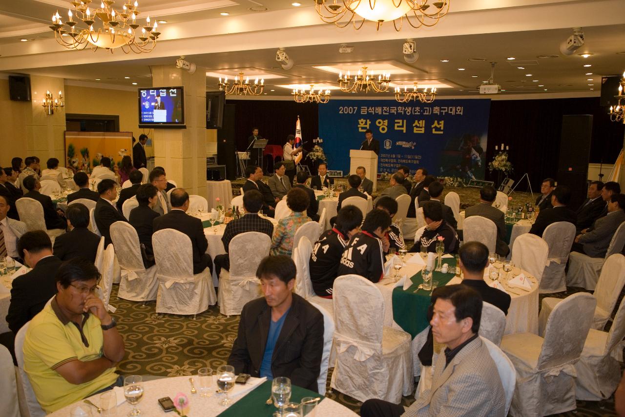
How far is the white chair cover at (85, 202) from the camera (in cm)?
690.2
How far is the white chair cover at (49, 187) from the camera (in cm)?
877.3
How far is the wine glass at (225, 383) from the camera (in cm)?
224.8
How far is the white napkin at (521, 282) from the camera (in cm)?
420.7
